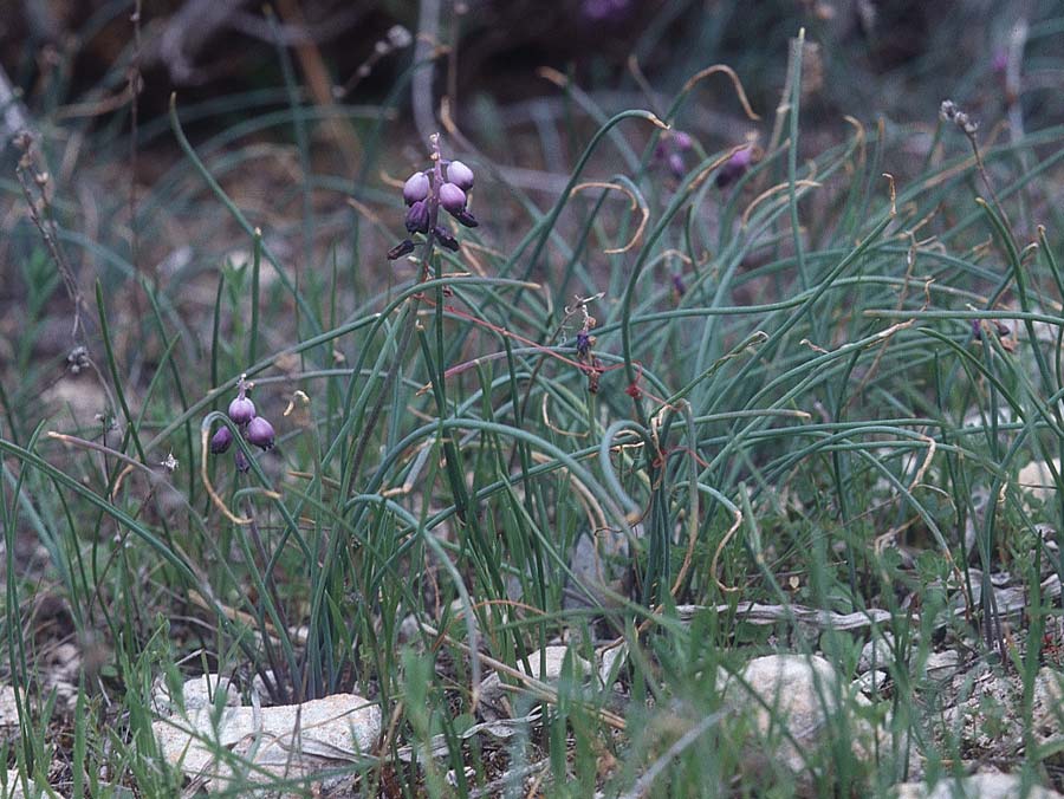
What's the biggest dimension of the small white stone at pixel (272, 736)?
70 mm.
